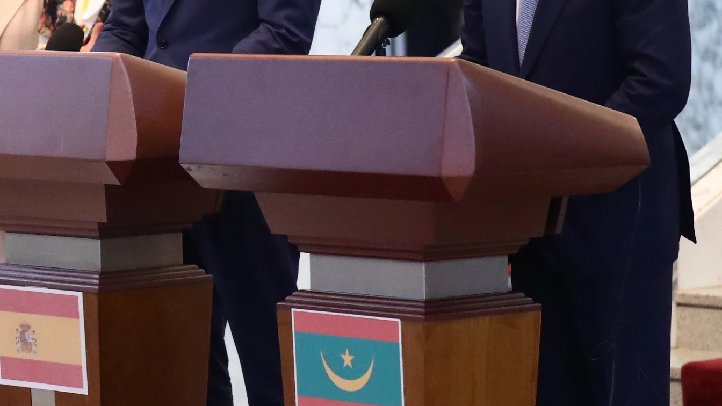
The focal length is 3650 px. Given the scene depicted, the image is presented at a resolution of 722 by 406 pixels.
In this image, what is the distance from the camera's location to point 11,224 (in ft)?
18.5

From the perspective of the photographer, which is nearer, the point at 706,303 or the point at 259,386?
the point at 259,386

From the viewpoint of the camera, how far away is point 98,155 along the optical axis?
5.14m

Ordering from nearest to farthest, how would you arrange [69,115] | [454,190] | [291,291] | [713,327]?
[454,190] → [69,115] → [291,291] → [713,327]

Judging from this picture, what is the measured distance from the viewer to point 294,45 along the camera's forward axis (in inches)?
251

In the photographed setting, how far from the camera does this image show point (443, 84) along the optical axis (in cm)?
436

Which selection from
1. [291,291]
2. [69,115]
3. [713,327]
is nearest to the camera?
[69,115]

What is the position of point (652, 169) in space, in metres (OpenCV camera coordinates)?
(0.48, -0.05, 5.99)

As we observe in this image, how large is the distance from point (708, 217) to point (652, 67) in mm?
4276

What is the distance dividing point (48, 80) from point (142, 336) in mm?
463

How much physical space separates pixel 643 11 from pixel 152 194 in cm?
90

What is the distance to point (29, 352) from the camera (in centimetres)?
549

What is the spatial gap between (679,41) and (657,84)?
132 mm

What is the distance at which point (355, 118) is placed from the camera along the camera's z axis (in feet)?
14.8

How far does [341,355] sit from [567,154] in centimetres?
39

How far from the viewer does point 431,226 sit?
15.2 feet

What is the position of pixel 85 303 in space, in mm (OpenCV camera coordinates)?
(-405, 148, 5367)

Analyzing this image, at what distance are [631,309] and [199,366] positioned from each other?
0.75 metres

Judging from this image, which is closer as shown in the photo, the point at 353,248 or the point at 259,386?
the point at 353,248

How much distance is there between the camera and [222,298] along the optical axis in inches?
259

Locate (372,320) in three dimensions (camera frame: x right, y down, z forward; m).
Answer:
(0.01, 0.15, 4.67)

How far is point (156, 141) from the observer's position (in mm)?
5224
